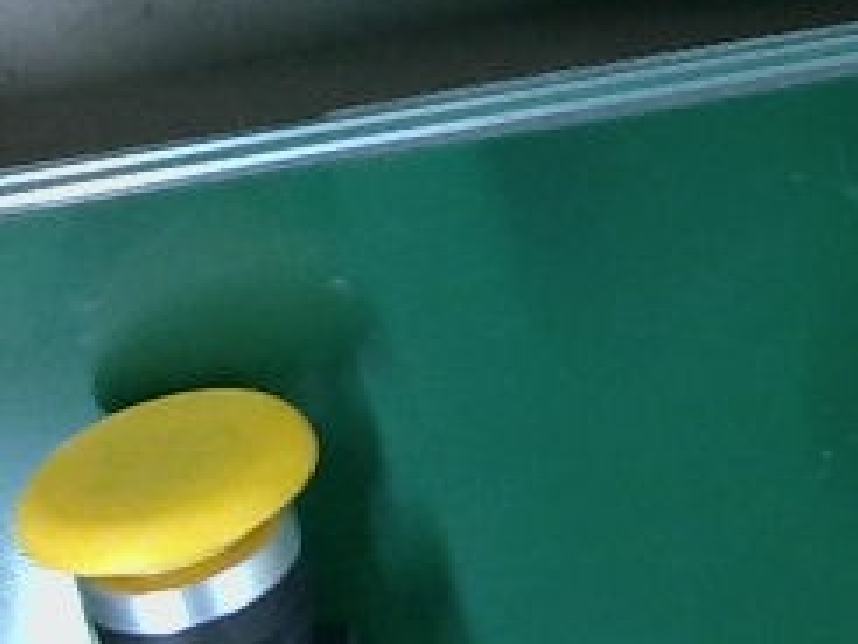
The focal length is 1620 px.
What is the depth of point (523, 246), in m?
0.221
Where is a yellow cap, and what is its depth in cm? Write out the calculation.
Position in the image: (159, 491)
Opposite edges: (29, 484), (302, 484)
Apparent size = 302 - 29 = 273 px
Actual size ~ 3.6 cm
Depth = focal length * actual size / apparent size = 1620 * 3.6 / 273 = 21.4 cm
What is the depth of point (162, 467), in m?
0.212
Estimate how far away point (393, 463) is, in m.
0.227
